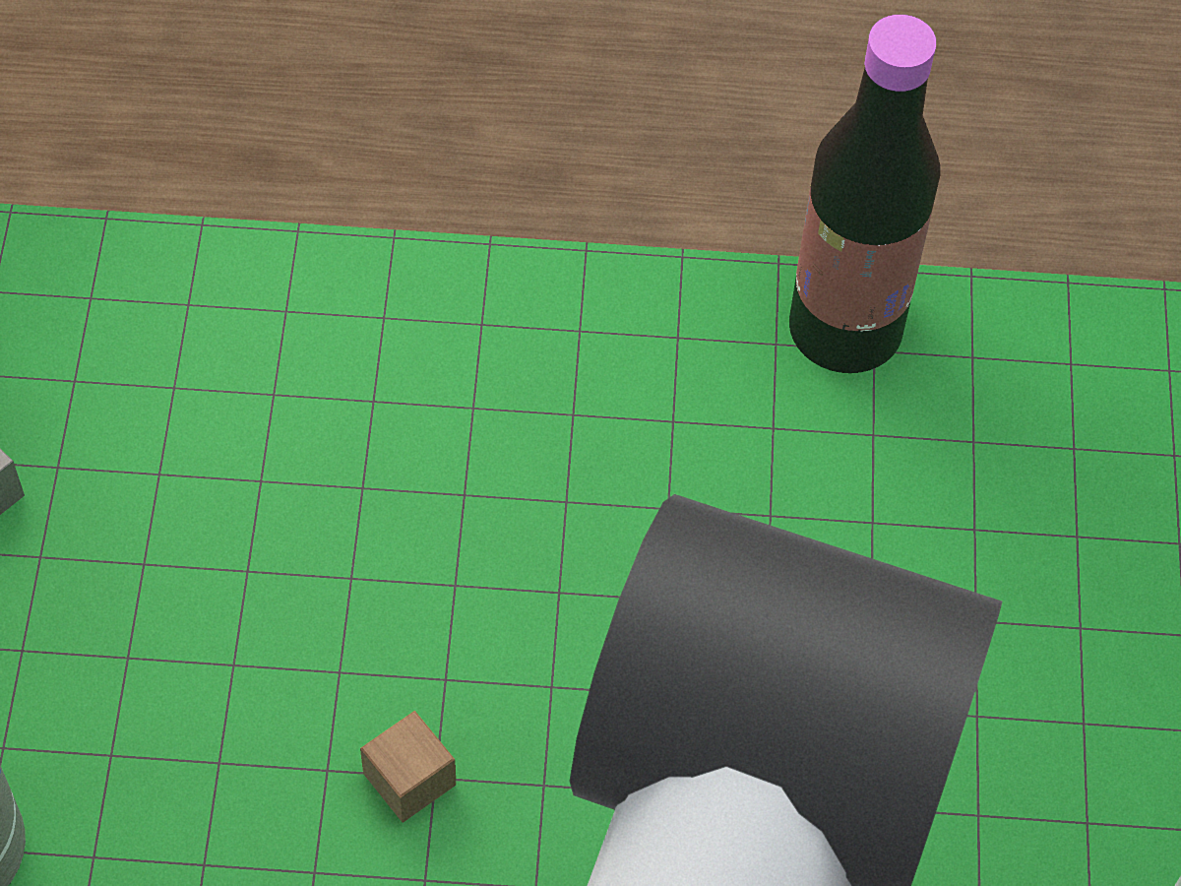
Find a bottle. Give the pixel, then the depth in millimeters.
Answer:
[869,209], 1229 millimeters

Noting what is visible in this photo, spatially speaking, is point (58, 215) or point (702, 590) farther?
point (58, 215)

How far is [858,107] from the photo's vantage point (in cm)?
120.1

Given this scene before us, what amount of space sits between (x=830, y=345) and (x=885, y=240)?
97 millimetres

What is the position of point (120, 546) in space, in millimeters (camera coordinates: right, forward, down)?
(-232, 1287, 51)

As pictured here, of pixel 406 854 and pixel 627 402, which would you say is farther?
pixel 627 402

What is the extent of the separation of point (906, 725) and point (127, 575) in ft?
2.015

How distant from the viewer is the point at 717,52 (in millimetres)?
2647

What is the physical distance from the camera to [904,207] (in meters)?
1.230

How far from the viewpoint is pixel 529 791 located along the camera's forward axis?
122.7cm

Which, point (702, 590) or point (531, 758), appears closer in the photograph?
point (702, 590)

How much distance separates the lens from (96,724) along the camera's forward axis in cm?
123.9

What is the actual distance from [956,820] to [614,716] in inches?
19.40

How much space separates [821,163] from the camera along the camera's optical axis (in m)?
1.239

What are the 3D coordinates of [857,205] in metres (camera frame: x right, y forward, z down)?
(0.126, 1.229, -0.112)

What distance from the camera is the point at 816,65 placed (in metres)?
2.641

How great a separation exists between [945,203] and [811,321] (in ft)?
4.154

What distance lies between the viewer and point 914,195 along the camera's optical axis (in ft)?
4.030
